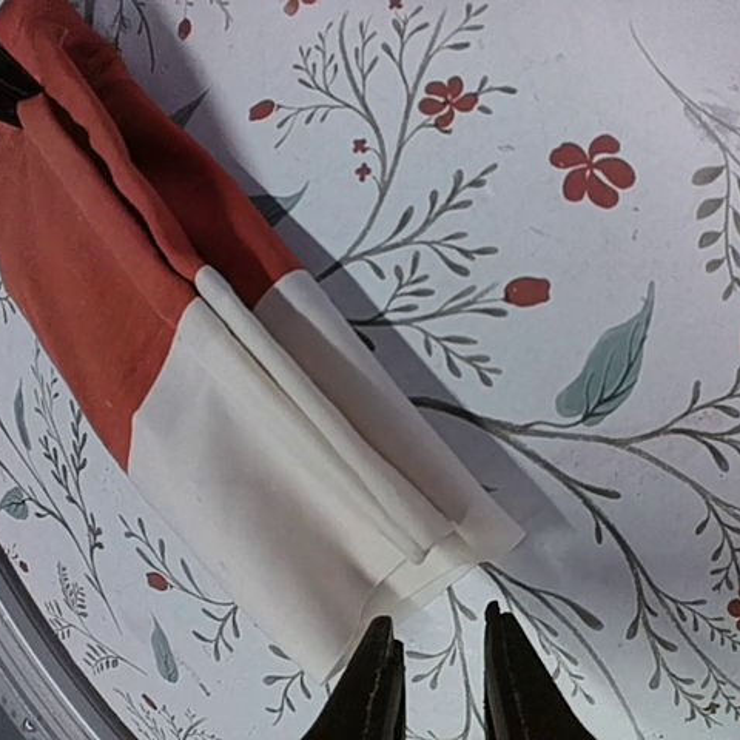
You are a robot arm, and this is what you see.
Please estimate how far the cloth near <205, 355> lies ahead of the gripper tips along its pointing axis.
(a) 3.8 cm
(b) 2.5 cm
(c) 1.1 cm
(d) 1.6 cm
(a)
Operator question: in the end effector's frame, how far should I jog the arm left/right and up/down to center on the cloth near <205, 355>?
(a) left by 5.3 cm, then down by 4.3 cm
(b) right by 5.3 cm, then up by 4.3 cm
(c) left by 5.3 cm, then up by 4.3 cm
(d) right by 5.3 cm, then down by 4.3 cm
(c)
